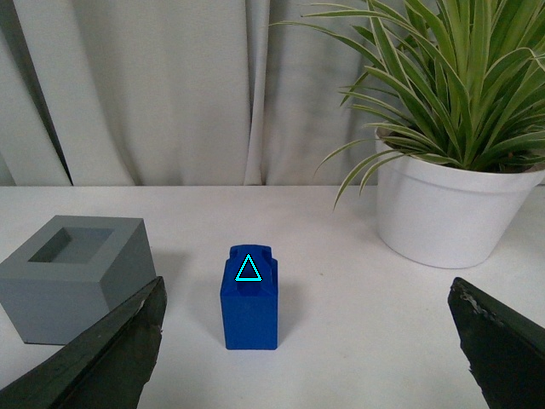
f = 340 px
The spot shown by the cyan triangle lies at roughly 28 cm from the camera.
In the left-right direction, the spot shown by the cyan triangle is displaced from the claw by 3 cm to the left.
